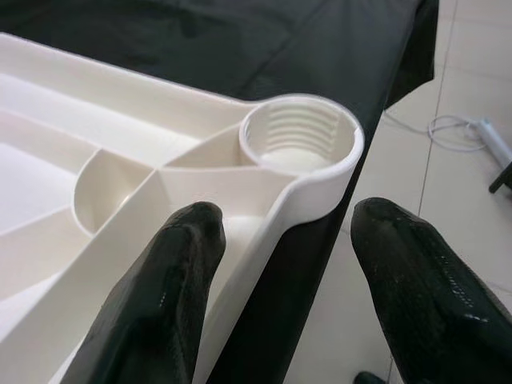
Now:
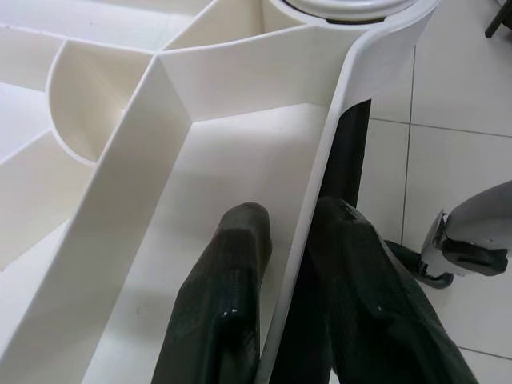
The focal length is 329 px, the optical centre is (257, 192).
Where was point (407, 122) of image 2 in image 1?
hidden
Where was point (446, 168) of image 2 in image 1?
hidden
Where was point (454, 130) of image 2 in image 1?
hidden
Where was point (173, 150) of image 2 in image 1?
hidden
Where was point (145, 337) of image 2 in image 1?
out of view
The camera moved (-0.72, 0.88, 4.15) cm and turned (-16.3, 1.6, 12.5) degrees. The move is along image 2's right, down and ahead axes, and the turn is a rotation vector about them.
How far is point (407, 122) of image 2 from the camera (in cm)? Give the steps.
In image 1: hidden, so can't triangulate
Estimated depth ≈ 87.3 cm
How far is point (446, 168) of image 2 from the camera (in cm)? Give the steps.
In image 1: hidden, so can't triangulate
Estimated depth ≈ 83.0 cm
